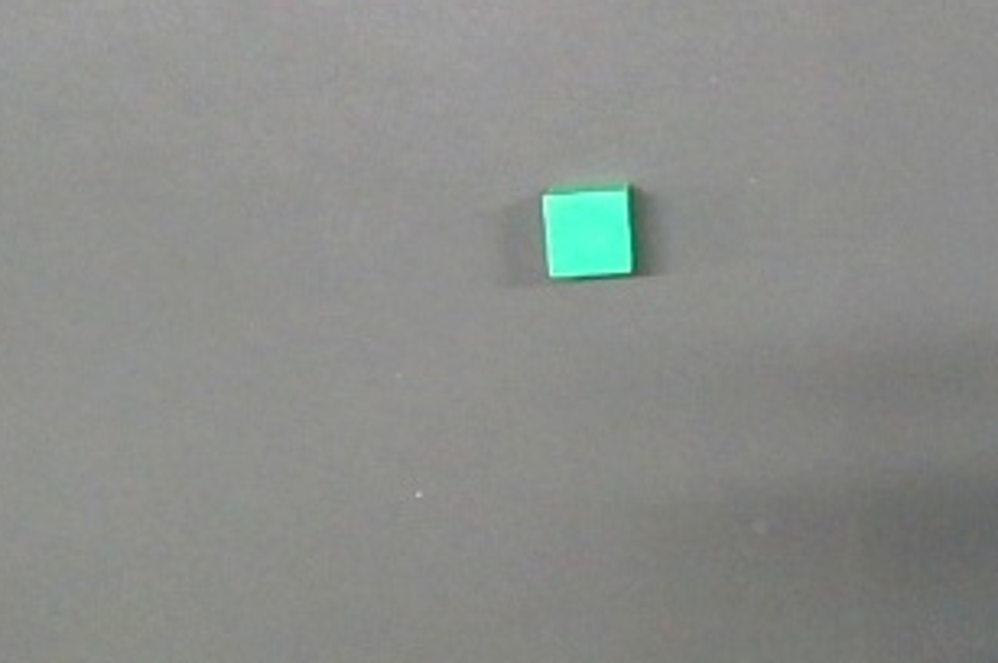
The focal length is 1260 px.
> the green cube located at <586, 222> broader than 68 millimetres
No.
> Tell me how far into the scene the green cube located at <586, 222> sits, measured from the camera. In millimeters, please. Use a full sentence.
From the look of it, the green cube located at <586, 222> is 531 millimetres from the camera.
